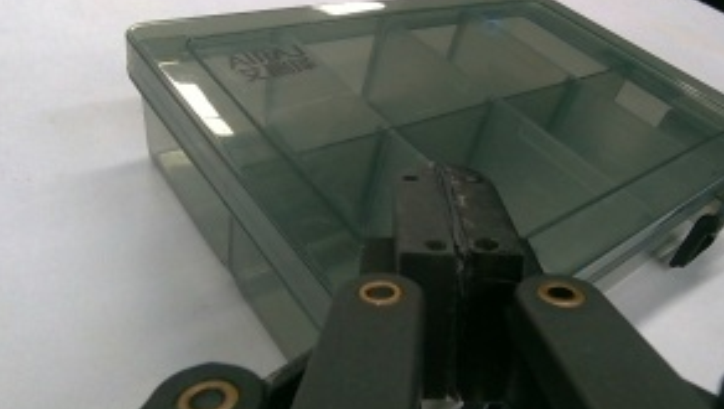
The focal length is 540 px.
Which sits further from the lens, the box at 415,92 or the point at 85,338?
box at 415,92
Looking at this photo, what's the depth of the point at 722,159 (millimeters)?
177
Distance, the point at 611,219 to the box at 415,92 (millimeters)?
78
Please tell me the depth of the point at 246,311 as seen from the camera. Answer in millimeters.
151
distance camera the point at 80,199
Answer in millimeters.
170
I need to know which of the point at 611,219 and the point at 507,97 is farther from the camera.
point at 507,97
